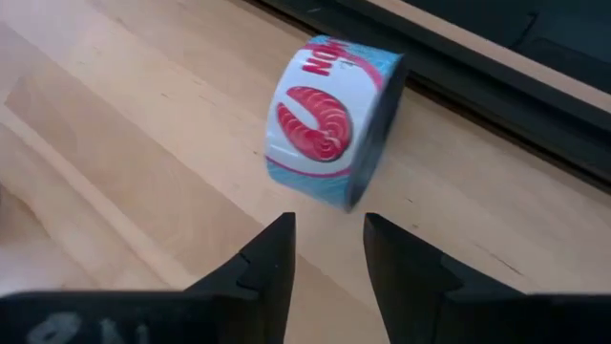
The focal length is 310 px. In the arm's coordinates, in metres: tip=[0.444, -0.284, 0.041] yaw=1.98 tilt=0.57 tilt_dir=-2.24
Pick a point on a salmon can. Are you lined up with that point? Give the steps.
Salmon can: pixel (340, 85)
Going straight down, the gripper lands at: (354, 221)
Offset right in the image ≈ 0.005 m (measured in the arm's xy plane; from this camera angle, the point appears left of the landing spot)
Offset up in the image ≈ 0.045 m
Image right, in the arm's axes = (cos(yaw), sin(yaw)) = (cos(1.98), sin(1.98)) = (-0.398, 0.917)
Image up, in the arm's axes = (-sin(yaw), cos(yaw)) = (-0.917, -0.398)
Move = offset right × image right + offset up × image up = 0.005 × (-0.398, 0.917) + 0.045 × (-0.917, -0.398) = (-0.043, -0.013) m
Target = tip + move = (0.444, -0.284) + (-0.043, -0.013) = (0.401, -0.297) m
Length of the move = √((-0.043)² + (-0.013)²) = 0.045 m
Lined up (within 0.02 m)? 0.045 ≥ 0.02, so no
